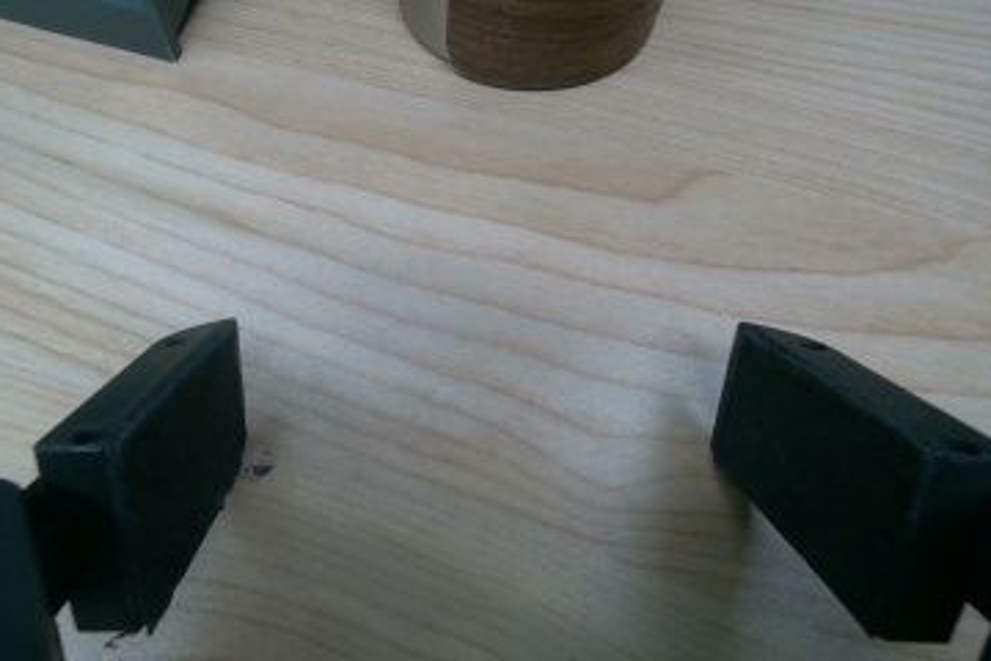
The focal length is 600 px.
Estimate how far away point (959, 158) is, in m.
0.131
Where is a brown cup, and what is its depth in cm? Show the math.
Location: (521, 45)
Opposite edges: (425, 45), (642, 45)
Span in the image = 642 - 425 = 217 px
Actual span ~ 5.1 cm
Depth = focal length * actual span / span in the image = 600 * 5.1 / 217 = 14.1 cm
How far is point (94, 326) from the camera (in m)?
0.114
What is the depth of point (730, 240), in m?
0.121
